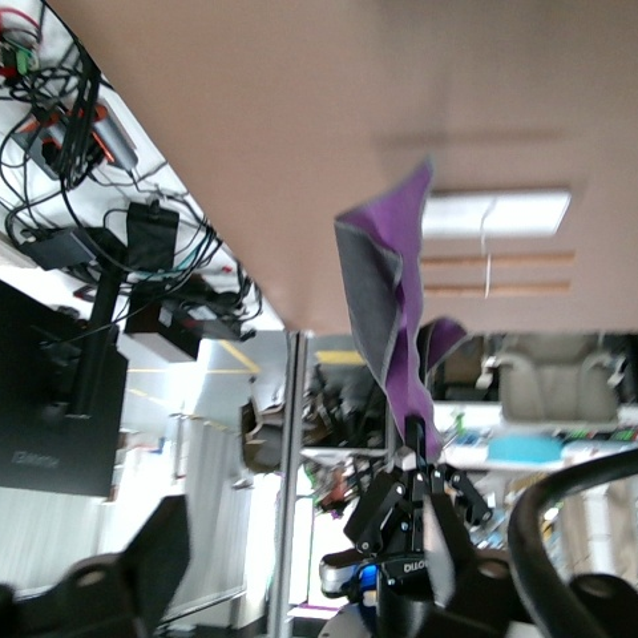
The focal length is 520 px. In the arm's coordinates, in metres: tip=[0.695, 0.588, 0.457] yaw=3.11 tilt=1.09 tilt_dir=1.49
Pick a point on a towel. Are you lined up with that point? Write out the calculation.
Towel: at (390, 301)
Where the gripper would land if lowered straight down: above the picture
Error right in the picture ≈ 0.038 m
Error up in the picture ≈ -0.226 m
Picture right, in the arm's axes = (cos(yaw), sin(yaw)) = (cos(3.11), sin(3.11)) = (-1.000, 0.032)
Picture up, in the arm's axes = (-sin(yaw), cos(yaw)) = (-0.032, -1.000)
Move = error right × picture right + error up × picture up = 0.038 × (-1.000, 0.032) + (-0.226) × (-0.032, -1.000) = (-0.031, 0.227) m
New position = tip + move = (0.695, 0.588) + (-0.031, 0.227) = (0.664, 0.815) m
Length of the move = √((-0.031)² + 0.227²) = 0.229 m
Lined up (within 0.02 m)? 0.229 ≥ 0.02, so no
